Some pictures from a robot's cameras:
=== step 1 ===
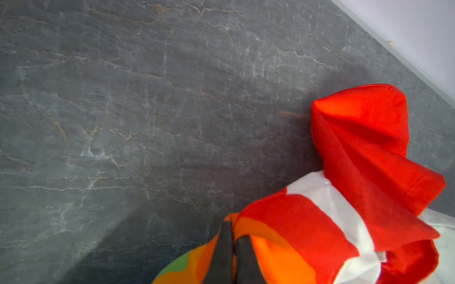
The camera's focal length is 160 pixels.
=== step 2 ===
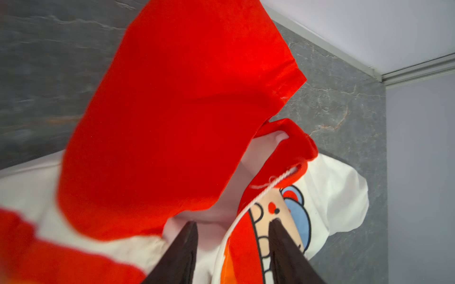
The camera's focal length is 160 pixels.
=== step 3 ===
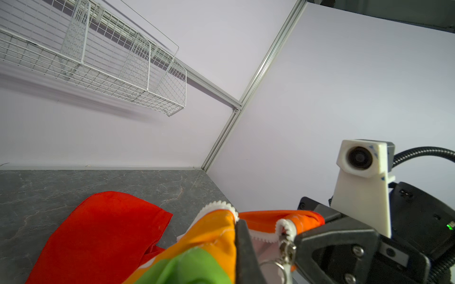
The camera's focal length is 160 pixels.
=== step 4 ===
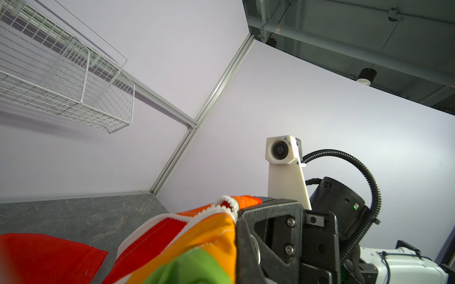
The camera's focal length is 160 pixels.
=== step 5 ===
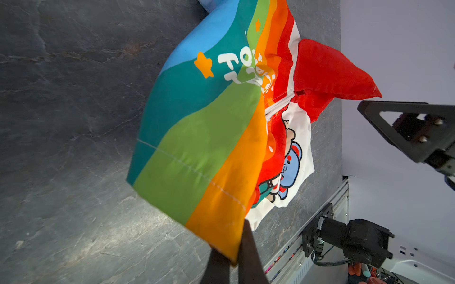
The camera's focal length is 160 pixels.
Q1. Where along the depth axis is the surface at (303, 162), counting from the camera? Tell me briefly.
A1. Its depth is about 0.314 meters.

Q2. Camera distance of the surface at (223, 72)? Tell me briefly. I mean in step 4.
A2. It's about 0.872 meters away.

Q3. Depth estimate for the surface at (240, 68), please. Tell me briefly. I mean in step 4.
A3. The depth is 0.888 meters.

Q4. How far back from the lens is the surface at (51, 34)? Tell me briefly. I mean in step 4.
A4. Its depth is about 0.317 meters.

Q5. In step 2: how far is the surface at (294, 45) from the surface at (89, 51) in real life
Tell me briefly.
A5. It's about 0.294 meters.

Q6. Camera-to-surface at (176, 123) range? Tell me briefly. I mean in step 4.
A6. Close to 0.769 meters.

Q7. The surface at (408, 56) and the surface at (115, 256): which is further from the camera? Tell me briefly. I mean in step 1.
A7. The surface at (408, 56), by depth.

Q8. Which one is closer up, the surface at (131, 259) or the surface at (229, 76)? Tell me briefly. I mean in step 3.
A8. The surface at (131, 259) is nearer.

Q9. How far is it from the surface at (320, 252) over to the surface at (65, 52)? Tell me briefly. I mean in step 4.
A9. Straight line: 0.555 meters.

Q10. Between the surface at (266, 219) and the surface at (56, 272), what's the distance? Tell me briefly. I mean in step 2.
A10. approx 0.184 meters

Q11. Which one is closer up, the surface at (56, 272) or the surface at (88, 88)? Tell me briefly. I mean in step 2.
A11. I'd say the surface at (56, 272).

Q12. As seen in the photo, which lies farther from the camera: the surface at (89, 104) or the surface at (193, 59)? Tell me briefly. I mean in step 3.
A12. The surface at (193, 59), it's more distant.

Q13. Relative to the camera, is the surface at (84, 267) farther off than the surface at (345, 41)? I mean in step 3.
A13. No.

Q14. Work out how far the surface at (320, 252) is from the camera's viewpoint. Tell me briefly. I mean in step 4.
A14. About 0.142 meters from the camera.

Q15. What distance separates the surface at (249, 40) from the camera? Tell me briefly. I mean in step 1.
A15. Approximately 0.214 meters.

